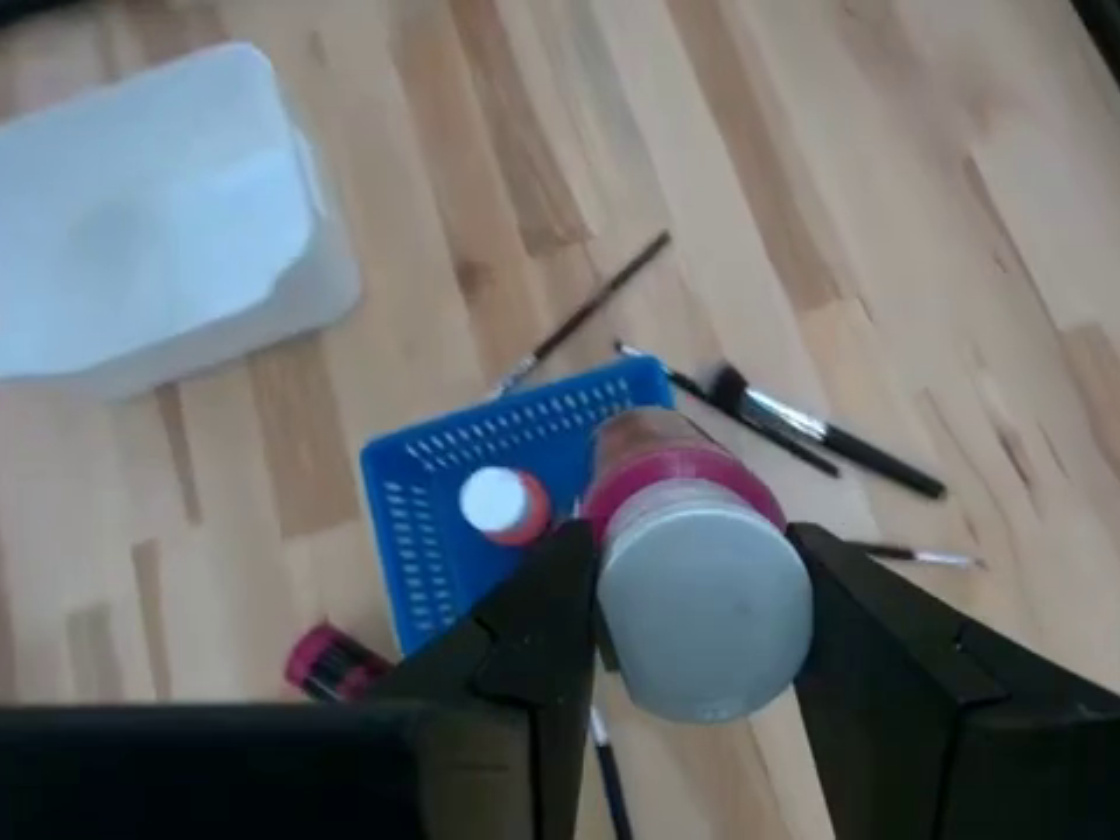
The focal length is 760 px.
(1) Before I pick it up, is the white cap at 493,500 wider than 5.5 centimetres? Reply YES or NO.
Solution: NO
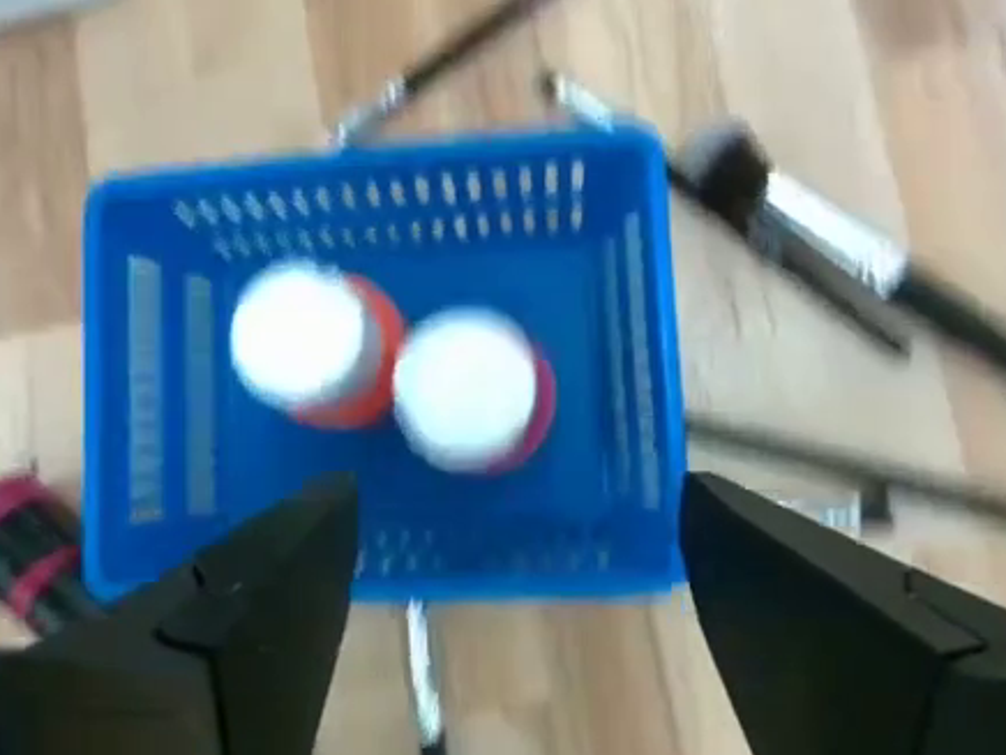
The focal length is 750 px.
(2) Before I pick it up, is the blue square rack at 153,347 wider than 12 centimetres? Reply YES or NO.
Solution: YES
